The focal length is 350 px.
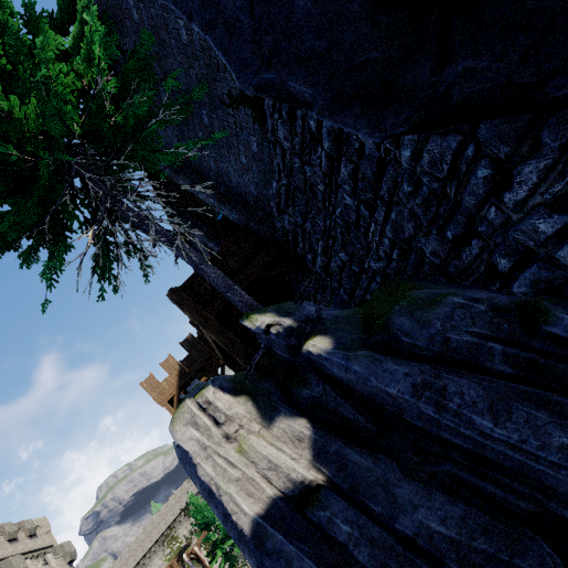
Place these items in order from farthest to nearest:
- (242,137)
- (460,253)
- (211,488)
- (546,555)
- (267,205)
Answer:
(267,205) → (242,137) → (460,253) → (211,488) → (546,555)

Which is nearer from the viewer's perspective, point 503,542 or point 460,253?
point 503,542

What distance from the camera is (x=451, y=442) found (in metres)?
3.43

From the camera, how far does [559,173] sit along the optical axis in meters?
2.64

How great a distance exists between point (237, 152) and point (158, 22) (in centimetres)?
284

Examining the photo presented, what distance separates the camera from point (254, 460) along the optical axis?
4038 mm

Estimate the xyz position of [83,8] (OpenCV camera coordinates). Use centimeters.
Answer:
(-374, -511, 635)

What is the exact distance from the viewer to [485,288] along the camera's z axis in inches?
174

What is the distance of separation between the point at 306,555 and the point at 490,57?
408 cm

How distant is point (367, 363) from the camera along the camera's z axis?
341cm

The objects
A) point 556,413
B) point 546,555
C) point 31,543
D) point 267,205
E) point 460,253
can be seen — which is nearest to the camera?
point 556,413

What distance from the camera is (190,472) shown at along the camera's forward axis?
4.36 metres

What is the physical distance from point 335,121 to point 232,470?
3.77m

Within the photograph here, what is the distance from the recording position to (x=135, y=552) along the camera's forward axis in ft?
161

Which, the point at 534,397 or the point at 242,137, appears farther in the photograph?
the point at 242,137

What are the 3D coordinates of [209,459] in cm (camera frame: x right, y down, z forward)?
(-93, 213, 418)

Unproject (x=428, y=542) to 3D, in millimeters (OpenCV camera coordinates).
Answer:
(1212, 2199, 3074)

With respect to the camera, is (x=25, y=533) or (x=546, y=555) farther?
(x=25, y=533)

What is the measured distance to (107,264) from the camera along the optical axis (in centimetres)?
750

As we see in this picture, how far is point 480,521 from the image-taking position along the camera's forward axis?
317 cm

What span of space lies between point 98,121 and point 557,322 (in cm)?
717

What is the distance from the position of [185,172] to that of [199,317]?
4839mm

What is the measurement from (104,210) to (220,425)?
428 cm
